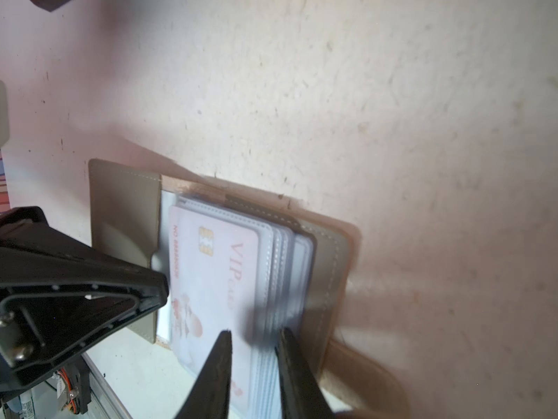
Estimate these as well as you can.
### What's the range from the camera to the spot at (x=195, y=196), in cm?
11.4 centimeters

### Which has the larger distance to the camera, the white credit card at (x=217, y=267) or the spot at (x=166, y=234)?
The spot at (x=166, y=234)

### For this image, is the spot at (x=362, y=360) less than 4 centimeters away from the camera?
No

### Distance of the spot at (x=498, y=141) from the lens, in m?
0.063 meters

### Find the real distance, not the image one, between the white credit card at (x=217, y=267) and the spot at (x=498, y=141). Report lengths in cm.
9.7 centimeters

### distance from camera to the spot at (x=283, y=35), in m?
0.082 meters

